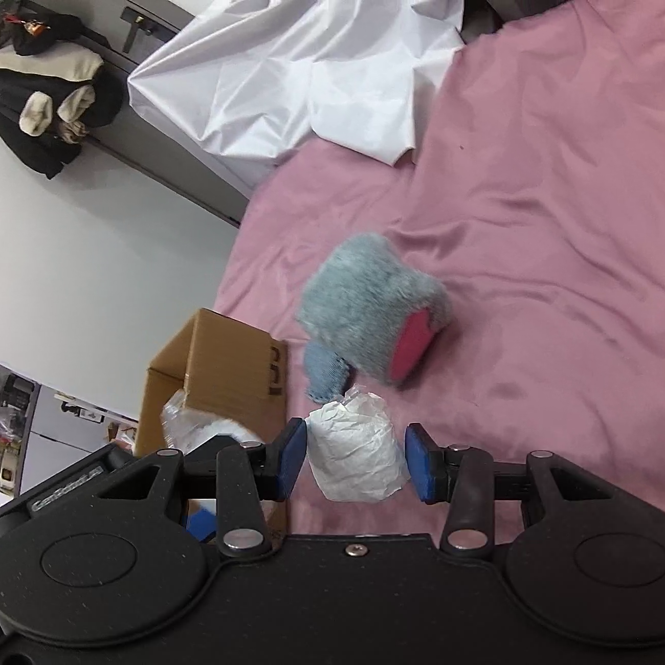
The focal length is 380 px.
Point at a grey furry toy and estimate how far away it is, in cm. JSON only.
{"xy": [375, 310], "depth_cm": 18.1}
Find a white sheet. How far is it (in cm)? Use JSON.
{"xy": [256, 77], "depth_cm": 55.0}
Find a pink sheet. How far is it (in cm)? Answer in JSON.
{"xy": [577, 197], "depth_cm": 18.1}
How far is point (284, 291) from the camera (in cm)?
40.2
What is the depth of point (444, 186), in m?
0.273
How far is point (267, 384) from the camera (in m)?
0.320
